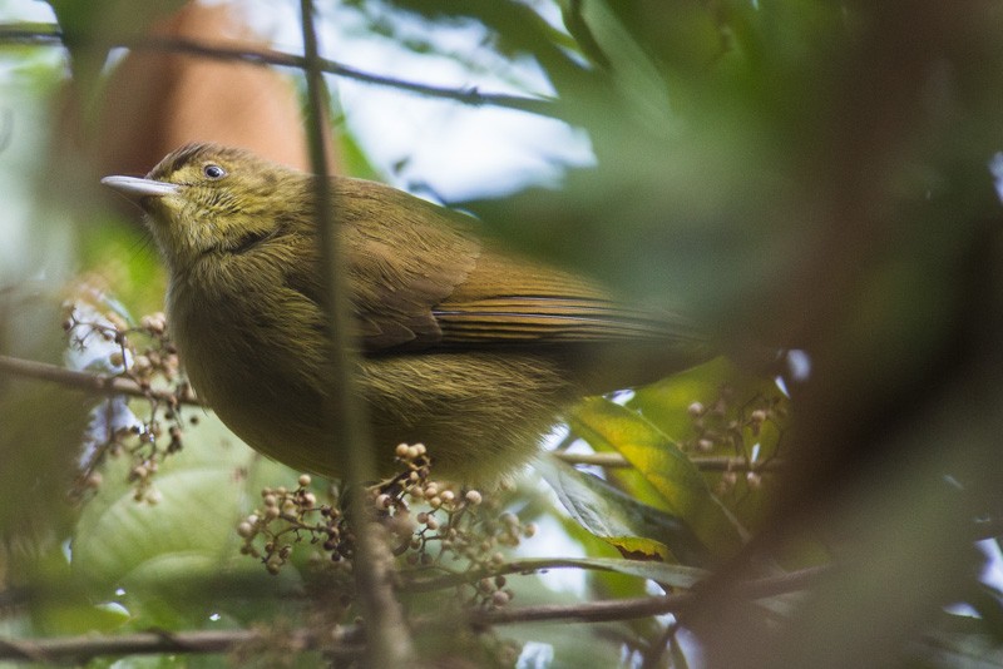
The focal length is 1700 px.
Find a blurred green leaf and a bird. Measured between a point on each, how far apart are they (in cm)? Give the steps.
Blurred green leaf: pixel (179, 534), depth ≈ 36.8 cm
Bird: pixel (408, 318), depth ≈ 38.9 cm
Gap across the image ≈ 6.7 cm
Depth gap = 38.9 - 36.8 = 2.1 cm
Total distance = √(gap across the image² + depth gap²) = √(6.7² + 2.1²) = 7.0 cm
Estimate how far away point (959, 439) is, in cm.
17.7
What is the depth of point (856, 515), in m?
0.177
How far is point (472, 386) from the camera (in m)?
0.389
